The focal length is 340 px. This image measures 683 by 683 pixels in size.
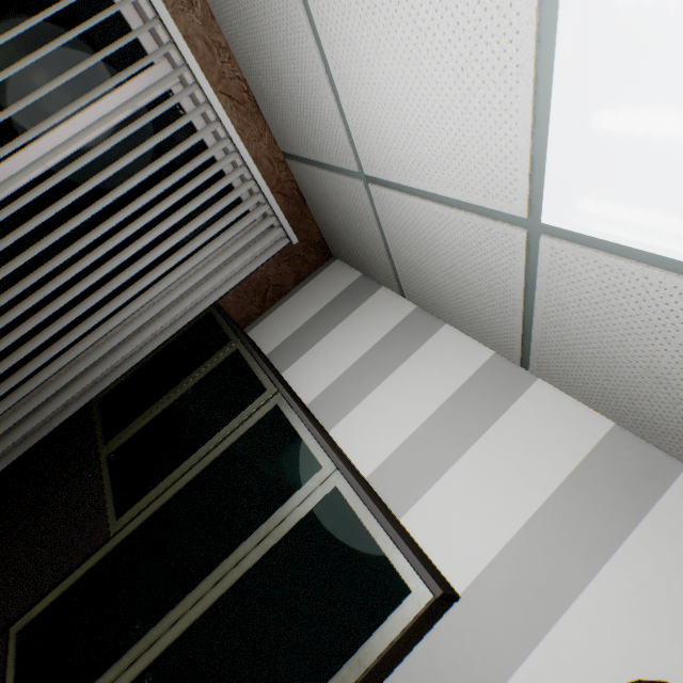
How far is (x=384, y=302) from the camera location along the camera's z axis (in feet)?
8.75

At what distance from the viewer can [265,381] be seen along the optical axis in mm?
1860

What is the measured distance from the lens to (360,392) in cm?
227

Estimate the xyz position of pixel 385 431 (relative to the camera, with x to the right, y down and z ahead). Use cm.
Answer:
(26, 54, 204)

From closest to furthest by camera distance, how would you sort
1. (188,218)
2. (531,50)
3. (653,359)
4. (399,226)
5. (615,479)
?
(531,50) < (653,359) < (615,479) < (399,226) < (188,218)

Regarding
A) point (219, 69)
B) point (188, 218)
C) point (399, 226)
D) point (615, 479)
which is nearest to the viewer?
point (615, 479)

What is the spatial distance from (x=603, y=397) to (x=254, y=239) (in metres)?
2.56

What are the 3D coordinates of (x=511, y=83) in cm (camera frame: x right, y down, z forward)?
(47, -71, 95)

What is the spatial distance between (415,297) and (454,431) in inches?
38.1

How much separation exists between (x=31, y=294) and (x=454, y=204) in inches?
105

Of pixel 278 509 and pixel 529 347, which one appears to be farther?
pixel 529 347

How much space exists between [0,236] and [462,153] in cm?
260

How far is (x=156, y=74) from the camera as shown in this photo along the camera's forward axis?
6.64ft

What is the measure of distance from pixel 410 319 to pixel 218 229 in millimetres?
1506

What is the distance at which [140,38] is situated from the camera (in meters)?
1.93

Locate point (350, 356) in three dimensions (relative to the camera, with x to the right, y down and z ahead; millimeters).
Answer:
(66, 112, 2473)

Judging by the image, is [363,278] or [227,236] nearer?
[227,236]

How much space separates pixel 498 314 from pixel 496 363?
1.34 ft

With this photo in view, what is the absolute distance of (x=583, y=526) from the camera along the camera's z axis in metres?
1.46

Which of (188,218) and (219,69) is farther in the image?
(188,218)

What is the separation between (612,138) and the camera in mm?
850

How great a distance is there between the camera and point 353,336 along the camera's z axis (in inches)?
101

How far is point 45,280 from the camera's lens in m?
2.26
